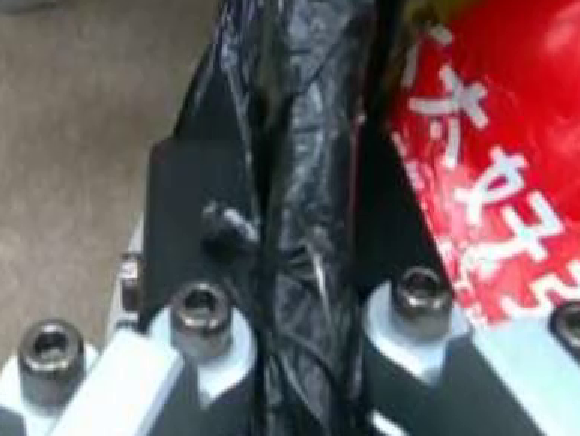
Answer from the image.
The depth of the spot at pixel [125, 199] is 19.3 inches.
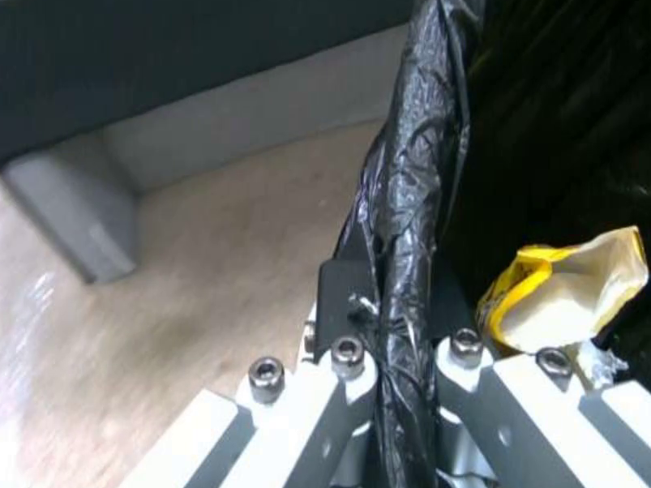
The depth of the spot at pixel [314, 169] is 23.5 inches.
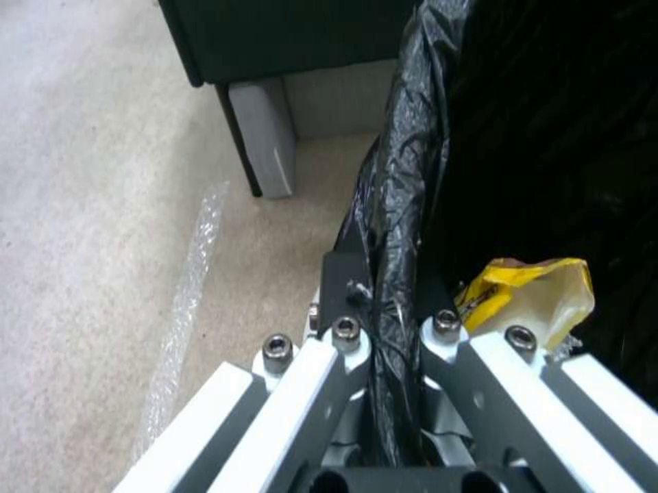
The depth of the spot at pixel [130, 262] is 22.2 inches.
